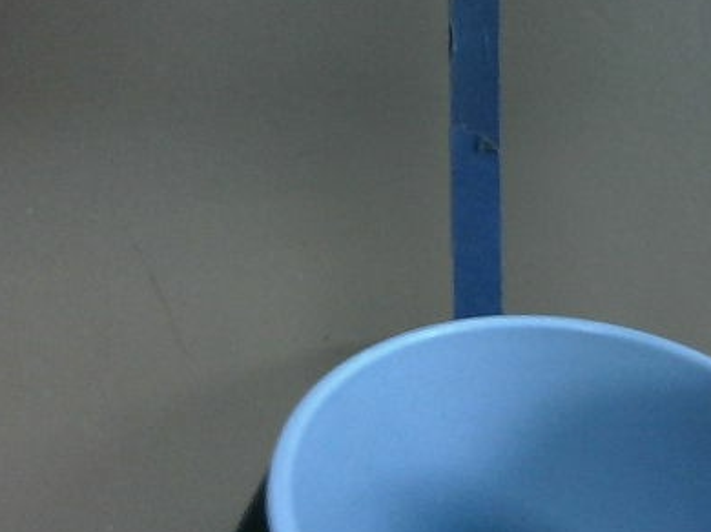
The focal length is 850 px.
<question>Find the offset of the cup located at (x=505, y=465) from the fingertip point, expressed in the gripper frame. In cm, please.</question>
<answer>left by 0.5 cm, up by 1.4 cm, back by 2.2 cm</answer>
